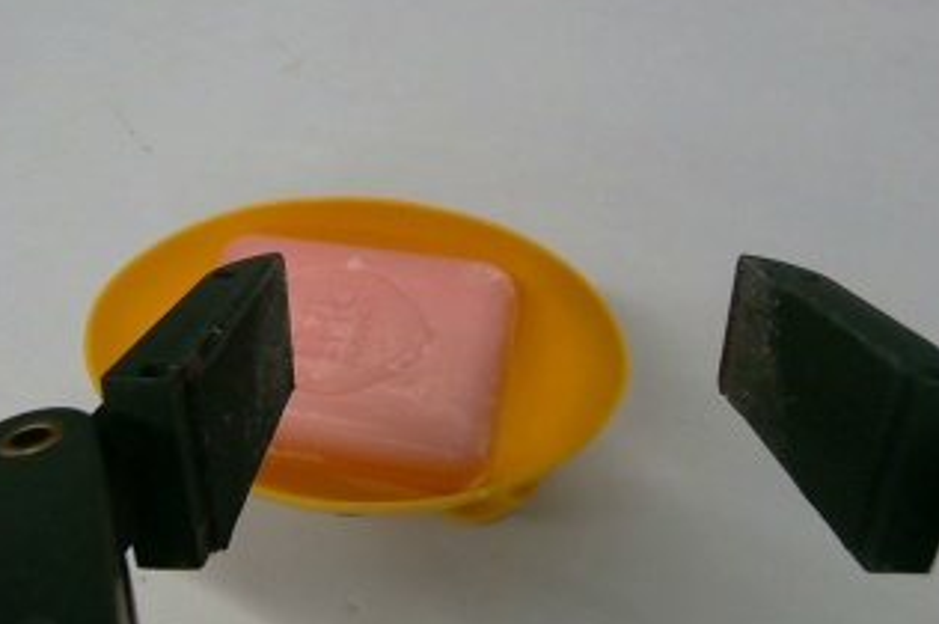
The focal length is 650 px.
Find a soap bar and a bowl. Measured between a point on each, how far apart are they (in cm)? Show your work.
Soap bar: pixel (399, 313), depth ≈ 14.9 cm
Bowl: pixel (566, 372), depth ≈ 15.0 cm
Gap across the image ≈ 4.1 cm
Depth gap = 15.0 - 14.9 = 0.1 cm
Straight-line distance = √(gap across the image² + depth gap²) = √(4.1² + 0.1²) = 4.1 cm
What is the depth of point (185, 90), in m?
0.281
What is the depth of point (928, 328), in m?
0.191
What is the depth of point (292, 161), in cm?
25.2
